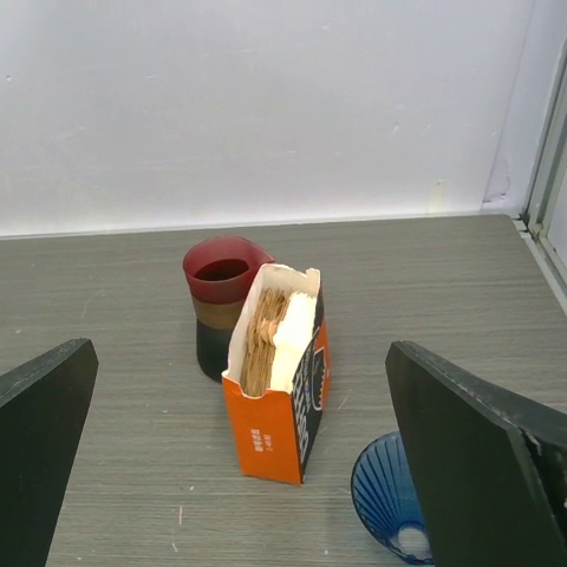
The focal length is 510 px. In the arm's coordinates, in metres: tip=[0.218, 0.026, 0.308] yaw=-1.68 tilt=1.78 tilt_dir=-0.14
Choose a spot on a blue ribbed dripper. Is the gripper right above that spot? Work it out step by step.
Blue ribbed dripper: pixel (388, 499)
Going straight down, the gripper lands: below the image
Error right in the image ≈ 0.075 m
Error up in the image ≈ 0.095 m
Image right, in the arm's axes = (cos(yaw), sin(yaw)) = (cos(-1.68), sin(-1.68)) = (-0.109, -0.994)
Image up, in the arm's axes = (-sin(yaw), cos(yaw)) = (0.994, -0.109)
Move = error right · image right + error up · image up = 0.075 · (-0.109, -0.994) + 0.095 · (0.994, -0.109) = (0.086, -0.085) m
Target = tip + move = (0.218, 0.026) + (0.086, -0.085) = (0.304, -0.059) m
Length of the move = √(0.086² + (-0.085)²) = 0.121 m
Lined up (within 0.02 m)? 0.121 ≥ 0.02, so no
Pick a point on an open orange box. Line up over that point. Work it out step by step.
Open orange box: pixel (274, 409)
Going straight down, the gripper lands: below the image
Error right in the image ≈ -0.001 m
Error up in the image ≈ 0.126 m
Image right, in the arm's axes = (cos(yaw), sin(yaw)) = (cos(-1.68), sin(-1.68)) = (-0.109, -0.994)
Image up, in the arm's axes = (-sin(yaw), cos(yaw)) = (0.994, -0.109)
Move = error right · image right + error up · image up = -0.001 · (-0.109, -0.994) + 0.126 · (0.994, -0.109) = (0.125, -0.013) m
Target = tip + move = (0.218, 0.026) + (0.125, -0.013) = (0.343, 0.013) m
Length of the move = √(0.125² + (-0.013)²) = 0.126 m
Already lined up (within 0.02 m)? 0.126 ≥ 0.02, so no
